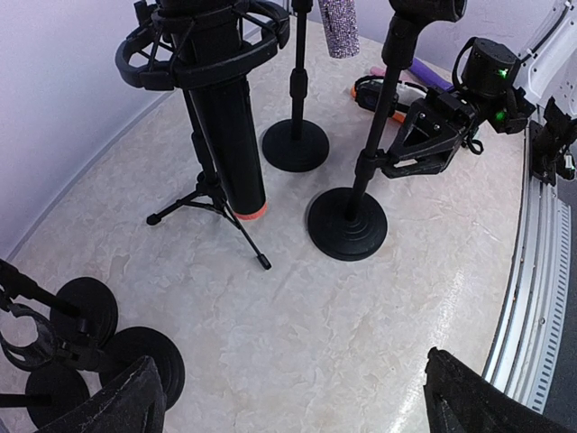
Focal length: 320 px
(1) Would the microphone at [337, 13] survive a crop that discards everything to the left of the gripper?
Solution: Yes.
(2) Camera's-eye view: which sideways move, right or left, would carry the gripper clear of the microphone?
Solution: Left.
